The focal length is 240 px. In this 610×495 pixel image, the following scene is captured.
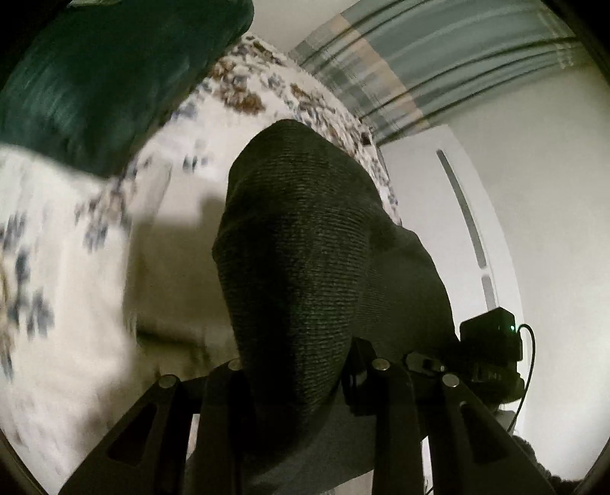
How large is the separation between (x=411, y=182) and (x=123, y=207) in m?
1.219

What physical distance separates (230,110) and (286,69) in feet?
1.595

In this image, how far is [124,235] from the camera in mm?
237

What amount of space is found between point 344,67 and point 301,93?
0.491 meters

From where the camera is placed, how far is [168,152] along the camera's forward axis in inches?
12.09

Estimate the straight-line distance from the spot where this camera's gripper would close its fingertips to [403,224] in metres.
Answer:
1.066

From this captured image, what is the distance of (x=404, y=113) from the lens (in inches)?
43.00

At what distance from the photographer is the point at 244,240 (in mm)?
71

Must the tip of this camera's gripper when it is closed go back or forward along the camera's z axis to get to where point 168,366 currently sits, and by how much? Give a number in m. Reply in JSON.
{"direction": "forward", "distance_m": 0.106}

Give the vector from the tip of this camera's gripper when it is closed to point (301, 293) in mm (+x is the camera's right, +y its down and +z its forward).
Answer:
(-1, -24, -60)

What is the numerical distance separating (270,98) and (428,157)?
93.5cm

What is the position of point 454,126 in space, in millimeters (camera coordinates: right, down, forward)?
(879, -771, 1008)

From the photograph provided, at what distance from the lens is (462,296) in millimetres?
812

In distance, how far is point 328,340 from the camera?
0.249 feet

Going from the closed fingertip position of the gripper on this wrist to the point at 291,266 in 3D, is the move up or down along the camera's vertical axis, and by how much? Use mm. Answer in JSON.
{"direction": "up", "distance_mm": 32}

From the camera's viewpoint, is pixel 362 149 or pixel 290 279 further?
pixel 362 149

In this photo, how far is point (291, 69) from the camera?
71.6 centimetres

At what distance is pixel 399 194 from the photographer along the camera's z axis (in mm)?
1120

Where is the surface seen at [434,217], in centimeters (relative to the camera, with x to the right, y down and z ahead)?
(60.9, -18.8, 97.8)

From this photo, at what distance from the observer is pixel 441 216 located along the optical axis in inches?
37.67

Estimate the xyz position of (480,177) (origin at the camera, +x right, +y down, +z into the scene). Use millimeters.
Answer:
(873, -400, 875)

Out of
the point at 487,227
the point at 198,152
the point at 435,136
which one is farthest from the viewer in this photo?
the point at 435,136

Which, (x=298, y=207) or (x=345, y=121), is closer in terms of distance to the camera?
(x=298, y=207)

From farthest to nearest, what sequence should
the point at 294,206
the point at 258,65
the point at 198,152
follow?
1. the point at 258,65
2. the point at 198,152
3. the point at 294,206

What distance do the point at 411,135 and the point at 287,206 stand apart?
1456mm

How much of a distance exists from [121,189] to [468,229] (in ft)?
3.853
